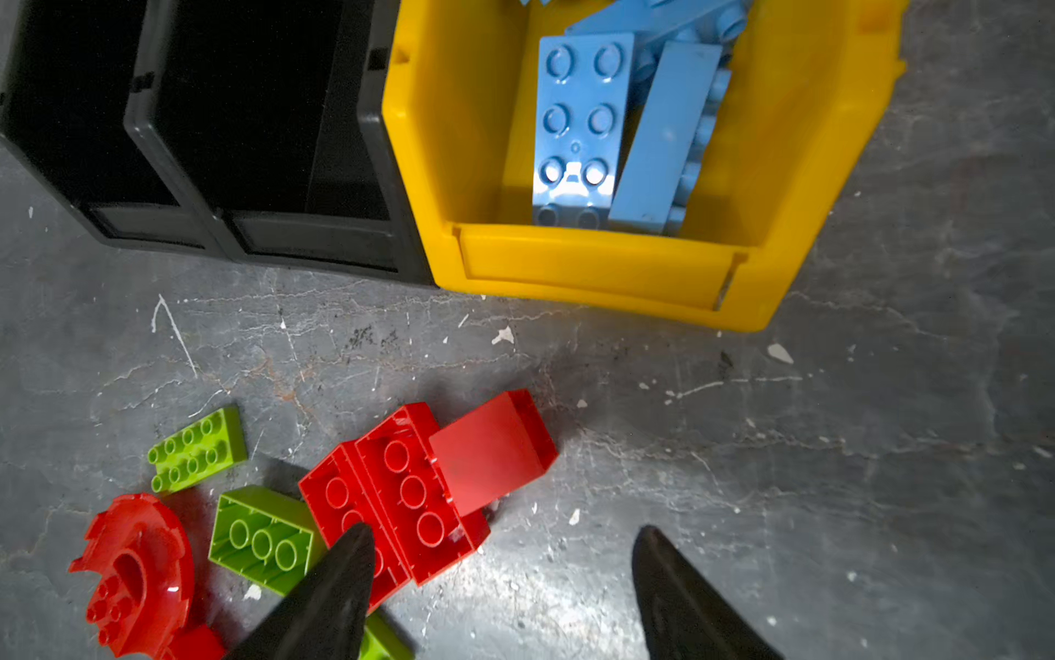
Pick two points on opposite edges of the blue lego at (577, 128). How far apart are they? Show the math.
Actual size ≈ 3.0 cm
Opposite edges: (536, 126), (622, 131)
Size in the image = sqrt((622 - 536)^2 + (131 - 126)^2) = 86 px
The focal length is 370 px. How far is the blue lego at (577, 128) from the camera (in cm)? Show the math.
Distance = focal length * actual size / size in the image = 370 * 3.0 / 86 = 12.9 cm
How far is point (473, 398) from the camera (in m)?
0.18
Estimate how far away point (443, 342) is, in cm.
18.6
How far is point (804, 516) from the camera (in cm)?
13.4
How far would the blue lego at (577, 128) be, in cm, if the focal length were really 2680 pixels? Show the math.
Distance = focal length * actual size / size in the image = 2680 * 3.0 / 86 = 93.5 cm
